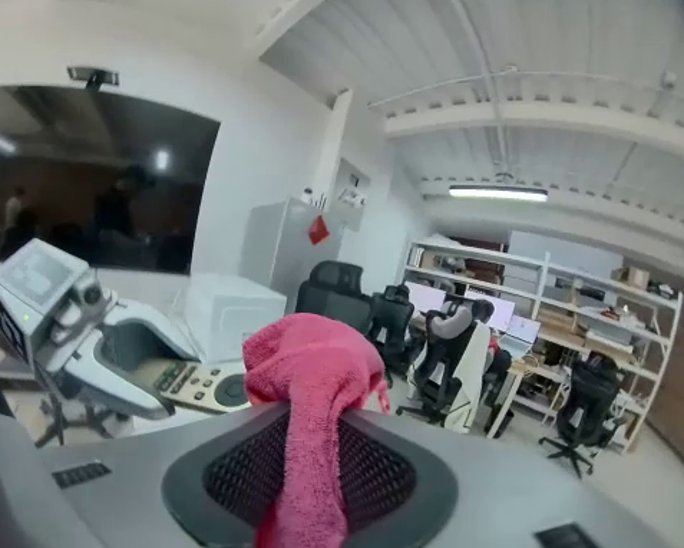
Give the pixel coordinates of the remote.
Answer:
(207, 388)

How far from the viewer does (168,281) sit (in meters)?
1.213

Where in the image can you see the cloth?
(309, 436)

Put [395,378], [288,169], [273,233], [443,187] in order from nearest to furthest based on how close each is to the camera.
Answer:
[273,233]
[288,169]
[395,378]
[443,187]

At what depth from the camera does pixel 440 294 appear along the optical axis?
263.7 centimetres

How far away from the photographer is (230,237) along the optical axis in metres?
1.511

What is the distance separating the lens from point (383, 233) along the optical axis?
9.001 feet

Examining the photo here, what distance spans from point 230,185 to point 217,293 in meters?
1.155

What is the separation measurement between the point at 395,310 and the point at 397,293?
8.06 inches

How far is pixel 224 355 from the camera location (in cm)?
67.5

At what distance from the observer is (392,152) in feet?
7.895

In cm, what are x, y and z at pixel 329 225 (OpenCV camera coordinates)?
(-8.5, -33.0, 148.0)

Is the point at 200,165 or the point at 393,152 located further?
the point at 393,152

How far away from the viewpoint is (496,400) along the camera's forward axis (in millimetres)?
2092

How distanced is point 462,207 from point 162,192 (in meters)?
3.868

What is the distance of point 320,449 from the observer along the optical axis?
7.8 centimetres

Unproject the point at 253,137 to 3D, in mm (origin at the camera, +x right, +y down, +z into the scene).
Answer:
(-664, -1095, 1494)

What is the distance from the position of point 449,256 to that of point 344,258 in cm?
239.4

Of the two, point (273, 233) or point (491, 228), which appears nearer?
point (273, 233)
